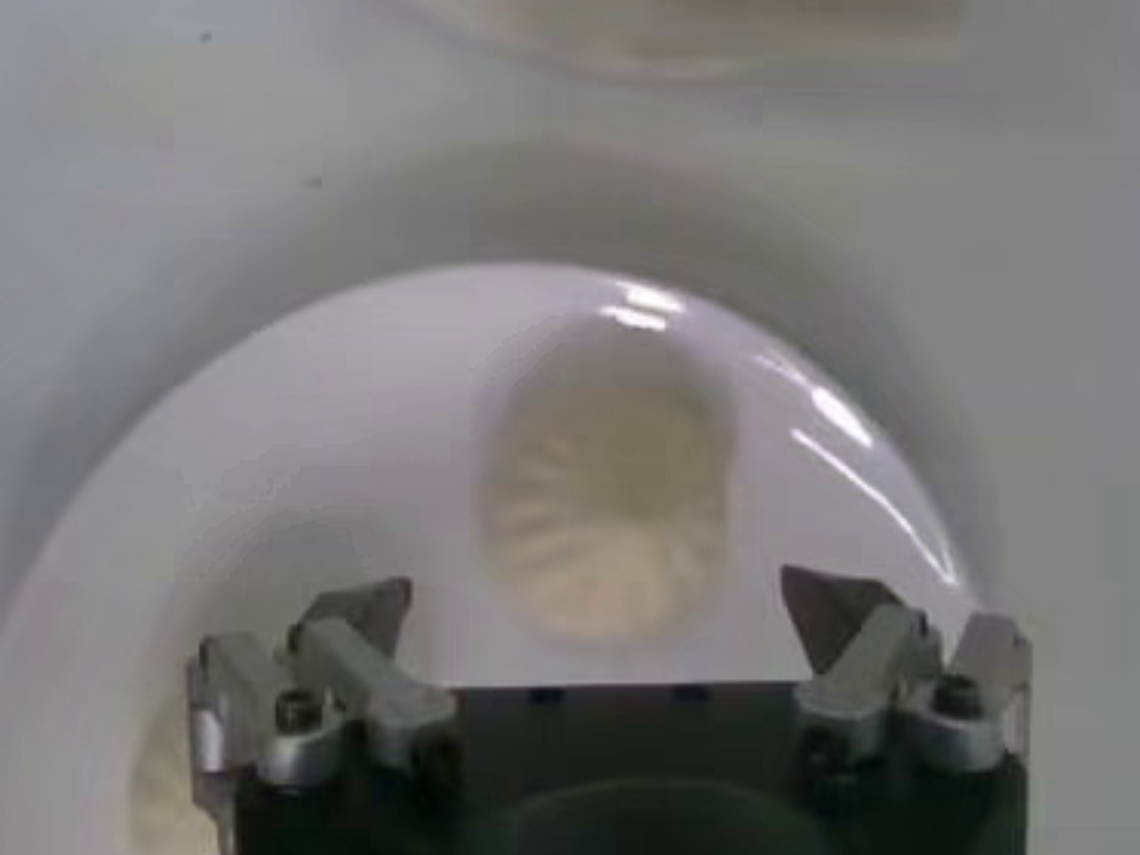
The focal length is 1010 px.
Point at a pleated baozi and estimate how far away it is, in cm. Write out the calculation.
Position in the image: (605, 501)
Edges: (605, 384), (605, 642)
Apparent size = 642 − 384 = 258 px
Real size ≈ 8.1 cm
Depth = focal length × real size ÷ apparent size = 1010 × 8.1 ÷ 258 = 31.7 cm
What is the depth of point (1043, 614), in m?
0.361
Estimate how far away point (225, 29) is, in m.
0.329
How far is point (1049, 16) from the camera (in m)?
0.384
